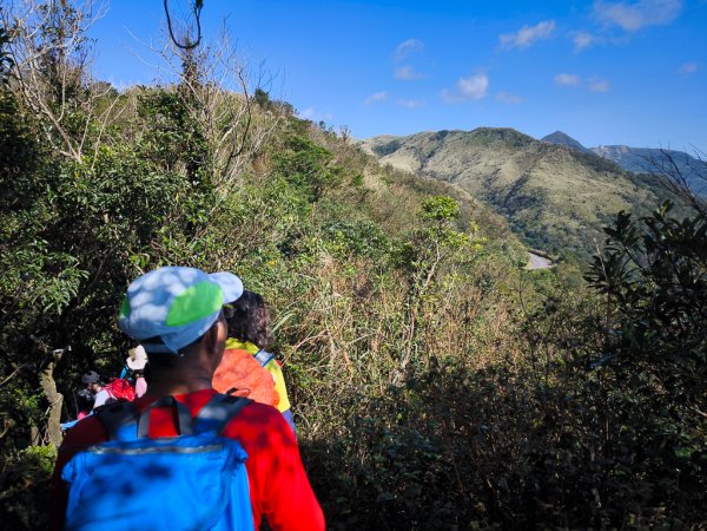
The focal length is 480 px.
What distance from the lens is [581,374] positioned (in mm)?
2938

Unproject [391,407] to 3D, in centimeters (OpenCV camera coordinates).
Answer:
(33, 123, 415)

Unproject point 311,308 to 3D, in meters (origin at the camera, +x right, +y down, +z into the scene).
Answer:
(-0.55, 0.56, 6.30)

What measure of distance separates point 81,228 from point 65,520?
16.6ft

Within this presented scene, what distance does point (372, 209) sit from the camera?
21172 millimetres

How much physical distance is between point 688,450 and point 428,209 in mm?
8834

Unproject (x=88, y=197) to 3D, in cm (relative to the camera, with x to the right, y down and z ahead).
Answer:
(-266, -68, 482)

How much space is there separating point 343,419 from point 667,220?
3158 mm

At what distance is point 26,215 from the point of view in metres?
4.42

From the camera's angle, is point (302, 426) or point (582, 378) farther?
point (302, 426)

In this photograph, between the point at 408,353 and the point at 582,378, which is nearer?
the point at 582,378

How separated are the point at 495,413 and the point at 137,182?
4.07 metres

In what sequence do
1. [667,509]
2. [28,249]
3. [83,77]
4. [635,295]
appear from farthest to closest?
1. [83,77]
2. [28,249]
3. [635,295]
4. [667,509]

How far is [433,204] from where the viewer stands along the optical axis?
35.9 ft

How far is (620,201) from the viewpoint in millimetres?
67125

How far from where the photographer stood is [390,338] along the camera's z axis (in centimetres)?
607

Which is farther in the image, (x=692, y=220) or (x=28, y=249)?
(x=28, y=249)

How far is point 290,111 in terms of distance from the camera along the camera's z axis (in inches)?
1043

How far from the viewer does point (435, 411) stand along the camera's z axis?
3377 millimetres

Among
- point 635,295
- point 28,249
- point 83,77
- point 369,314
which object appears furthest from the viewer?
point 83,77

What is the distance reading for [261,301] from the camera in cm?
220

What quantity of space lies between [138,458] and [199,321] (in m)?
0.31

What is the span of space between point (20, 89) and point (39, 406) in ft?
14.3
